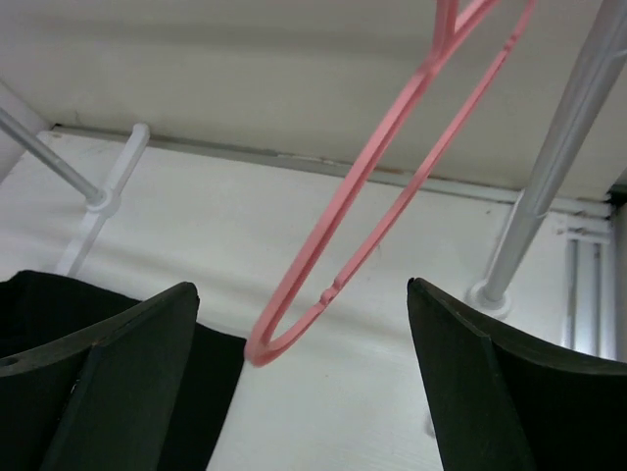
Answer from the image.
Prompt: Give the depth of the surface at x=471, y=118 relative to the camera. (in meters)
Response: Maybe 0.51 meters.

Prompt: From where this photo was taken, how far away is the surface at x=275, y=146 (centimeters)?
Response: It's 71 centimeters away.

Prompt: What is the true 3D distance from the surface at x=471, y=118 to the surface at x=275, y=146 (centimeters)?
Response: It's about 35 centimeters.

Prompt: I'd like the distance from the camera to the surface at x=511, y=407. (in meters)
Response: I'd estimate 0.07 meters.

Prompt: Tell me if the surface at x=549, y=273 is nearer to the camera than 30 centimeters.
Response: No.

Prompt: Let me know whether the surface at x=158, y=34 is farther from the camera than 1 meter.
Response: No.

